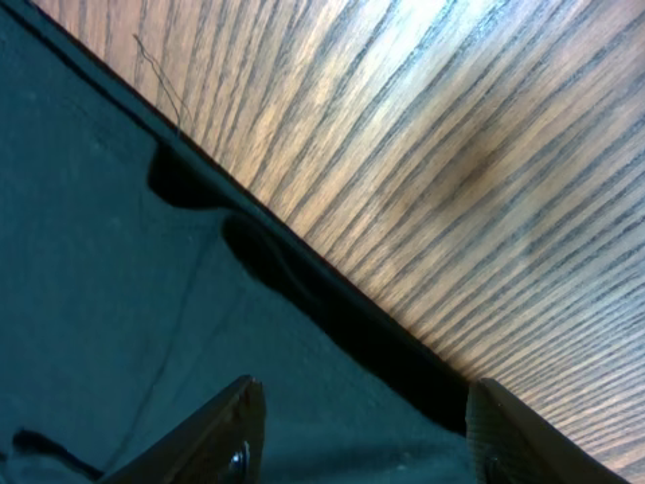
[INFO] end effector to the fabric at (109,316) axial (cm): 12.5
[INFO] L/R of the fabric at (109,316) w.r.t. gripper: left
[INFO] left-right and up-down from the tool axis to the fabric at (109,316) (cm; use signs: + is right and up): -14.0, -6.5
